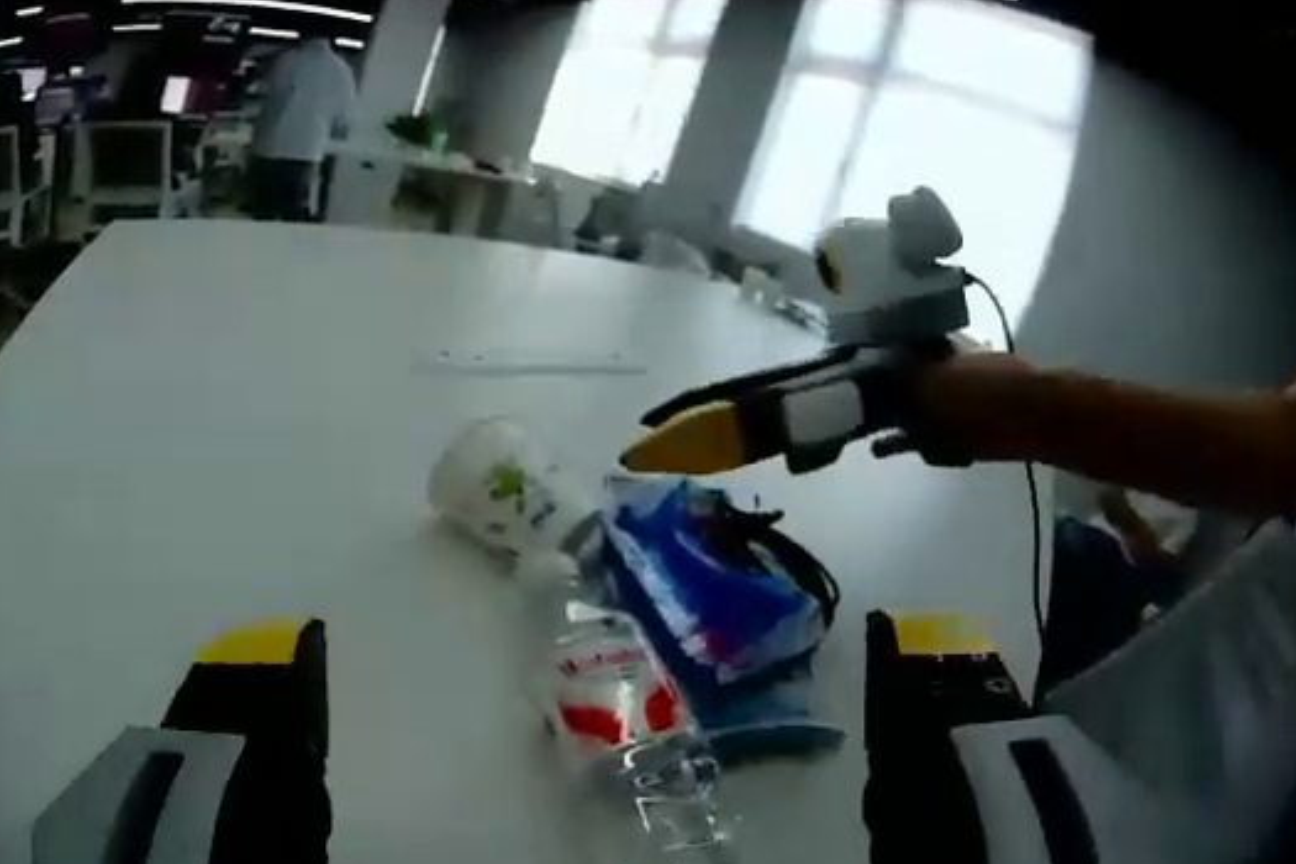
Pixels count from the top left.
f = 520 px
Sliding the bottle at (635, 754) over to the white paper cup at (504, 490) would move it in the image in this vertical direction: up.
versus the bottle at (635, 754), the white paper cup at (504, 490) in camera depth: farther
